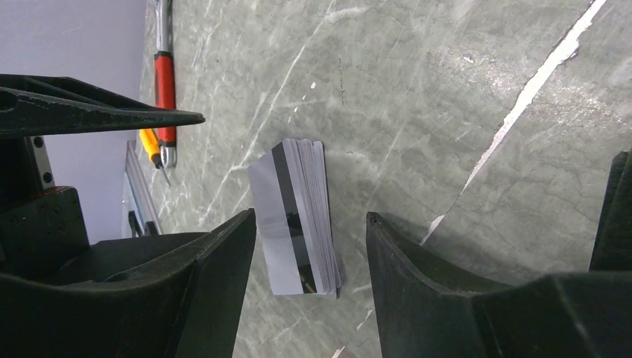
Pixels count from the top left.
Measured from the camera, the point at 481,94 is 11cm away.
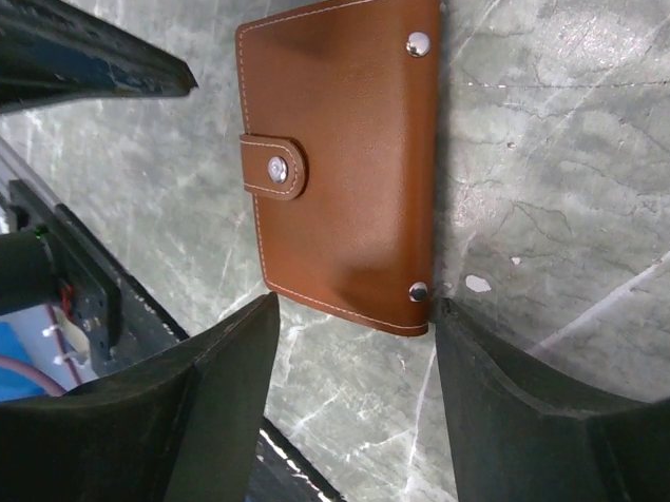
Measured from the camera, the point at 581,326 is 12cm away.
